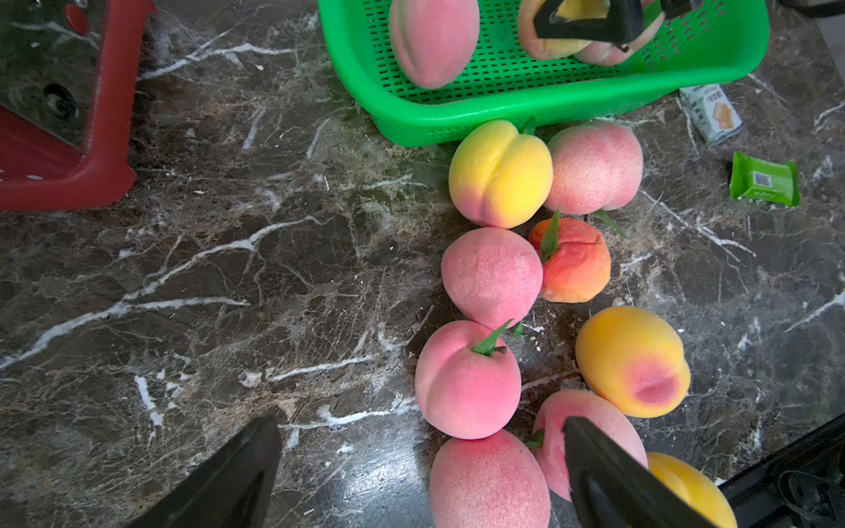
To approach the pink peach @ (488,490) from its side facing toward the gripper, should you come in from the right or left, in the camera's view?
Answer: left
If the goal is to get the leaf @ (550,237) nearer the photo's vertical midline, should I tap its left or right side?
Answer: right
Would it be wrong to say the gripper is to the left of the leaf in the wrist camera image?
Answer: no
Which side of the pink peach is its near side to the gripper, left or right, as the camera sees it?
Answer: left
